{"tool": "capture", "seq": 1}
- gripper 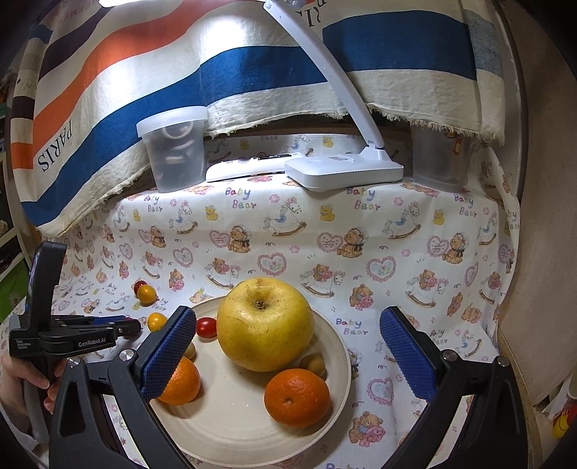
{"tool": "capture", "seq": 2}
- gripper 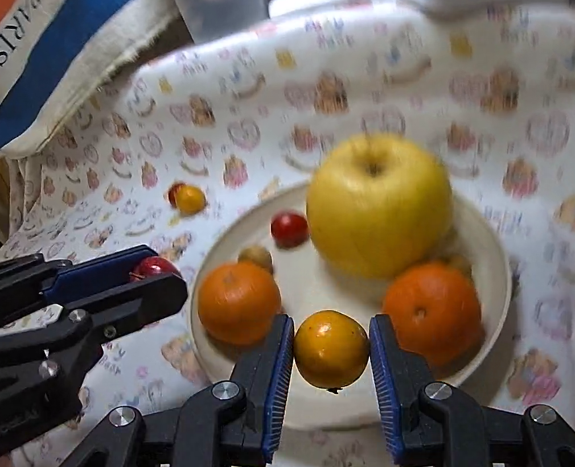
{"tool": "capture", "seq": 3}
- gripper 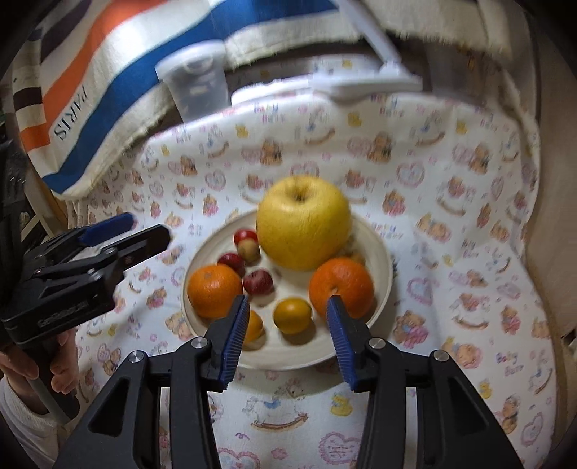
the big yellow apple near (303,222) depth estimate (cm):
16.8
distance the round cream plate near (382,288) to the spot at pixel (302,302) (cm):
6.7
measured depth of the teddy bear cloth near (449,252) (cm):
22.4
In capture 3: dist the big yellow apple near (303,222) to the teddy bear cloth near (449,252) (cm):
20.1
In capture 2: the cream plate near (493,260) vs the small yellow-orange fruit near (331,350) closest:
small yellow-orange fruit
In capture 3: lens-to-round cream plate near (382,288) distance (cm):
16.4
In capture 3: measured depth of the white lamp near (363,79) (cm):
17.1
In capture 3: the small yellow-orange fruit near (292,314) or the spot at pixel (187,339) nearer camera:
small yellow-orange fruit near (292,314)
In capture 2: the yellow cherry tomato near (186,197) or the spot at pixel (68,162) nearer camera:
yellow cherry tomato near (186,197)
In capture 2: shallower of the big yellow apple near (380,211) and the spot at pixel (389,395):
spot at pixel (389,395)
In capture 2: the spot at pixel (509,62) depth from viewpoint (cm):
18.3
